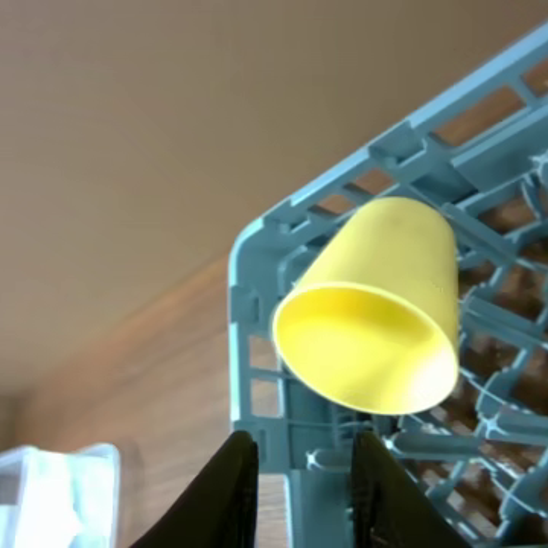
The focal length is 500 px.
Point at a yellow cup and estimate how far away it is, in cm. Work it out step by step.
Position in the image: (366, 318)
Edge pixels: (365, 204), (365, 411)
Span in pixels = 411 - 204 = 207 px
True span ~ 9.6 cm
Depth = focal length * true span / span in pixels = 500 * 9.6 / 207 = 23.2 cm
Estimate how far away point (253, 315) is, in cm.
36.0
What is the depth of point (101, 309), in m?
0.674
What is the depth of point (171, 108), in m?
0.374
